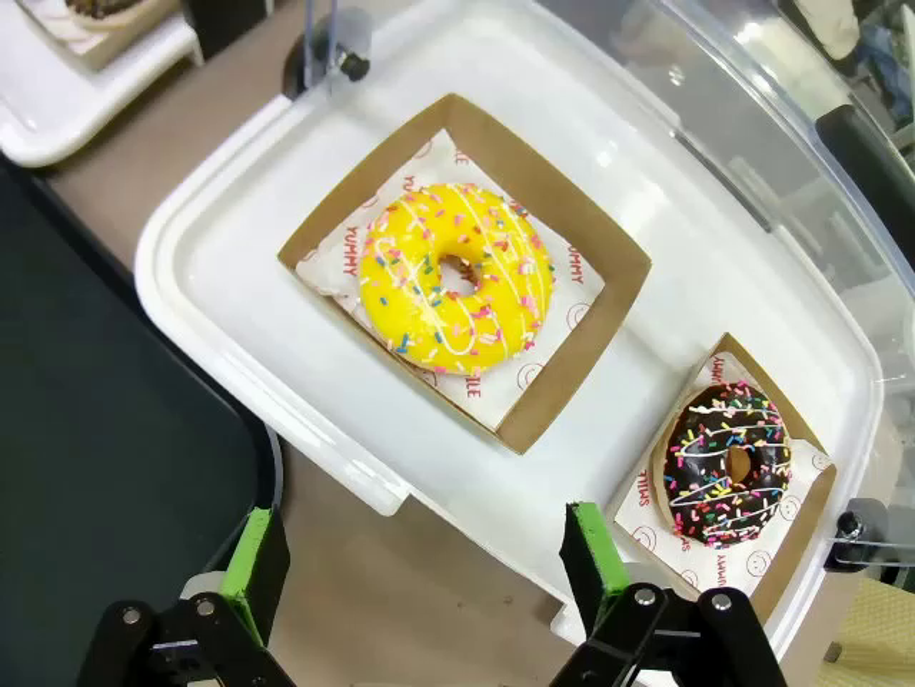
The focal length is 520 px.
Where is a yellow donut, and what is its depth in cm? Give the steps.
Pixel: (449, 332)
Edges: (409, 194), (499, 361)
Span in the image = √((499 − 409)² + (361 − 194)²) = 190 px
Real span ≈ 8.8 cm
Depth = focal length × real span ÷ span in the image = 520 × 8.8 ÷ 190 = 24.1 cm
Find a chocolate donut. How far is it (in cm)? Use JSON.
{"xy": [729, 425], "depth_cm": 24.8}
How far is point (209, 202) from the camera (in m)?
0.22
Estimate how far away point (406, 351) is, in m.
0.23
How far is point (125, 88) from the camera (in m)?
0.22
